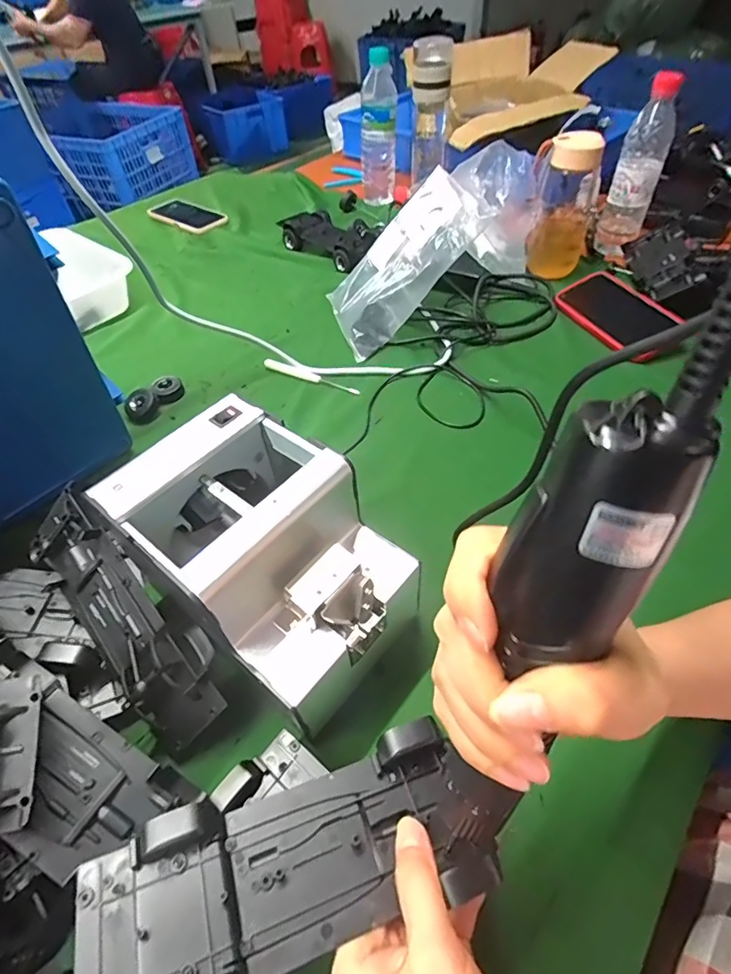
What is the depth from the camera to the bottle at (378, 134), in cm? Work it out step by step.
Edges: (379, 45), (378, 205)
Physical span parallel to the image plane ≈ 29.5 cm
Apparent span = √((379 - 378)² + (205 - 45)²) = 160 px
Focal length ≈ 480 px
Distance from the camera = focal length × physical span / apparent span = 480 × 29.5 / 160 = 88.5 cm
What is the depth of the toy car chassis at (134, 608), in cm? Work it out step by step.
Edges: (41, 523), (212, 723)
Physical span parallel to the image plane ≈ 18.1 cm
Apparent span = √((212 - 41)² + (723 - 523)²) = 263 px
Distance from the camera = focal length × physical span / apparent span = 480 × 18.1 / 263 = 33.0 cm
